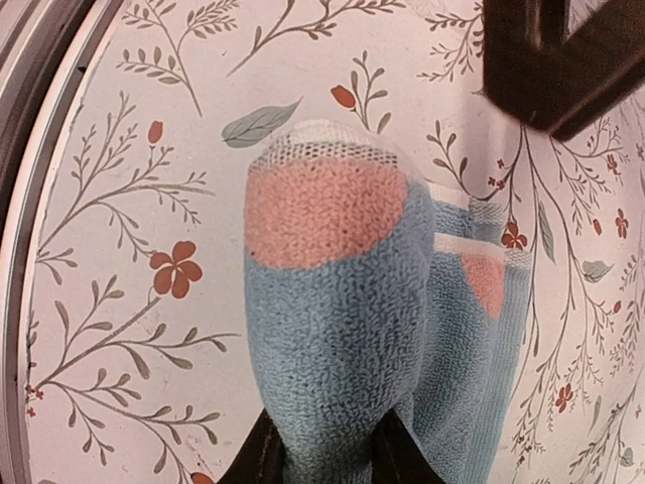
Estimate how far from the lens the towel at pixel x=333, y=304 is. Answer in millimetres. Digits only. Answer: 67
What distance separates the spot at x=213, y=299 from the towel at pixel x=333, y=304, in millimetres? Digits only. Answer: 55
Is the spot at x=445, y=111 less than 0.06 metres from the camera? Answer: No
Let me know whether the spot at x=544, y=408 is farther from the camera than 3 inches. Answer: Yes
